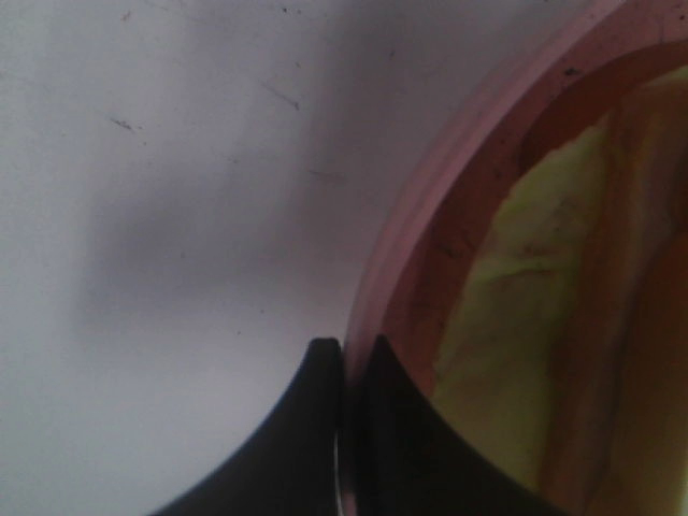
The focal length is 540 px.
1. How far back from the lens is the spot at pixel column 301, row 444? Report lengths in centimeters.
about 7.6 cm
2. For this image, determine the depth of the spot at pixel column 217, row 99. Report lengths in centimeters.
about 14.1 cm
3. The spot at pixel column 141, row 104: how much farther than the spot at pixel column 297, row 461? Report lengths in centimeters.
about 6.5 cm
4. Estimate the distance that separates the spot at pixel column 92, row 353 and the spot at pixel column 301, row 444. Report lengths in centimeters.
about 10.4 cm
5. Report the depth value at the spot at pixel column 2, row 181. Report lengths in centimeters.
about 13.4 cm
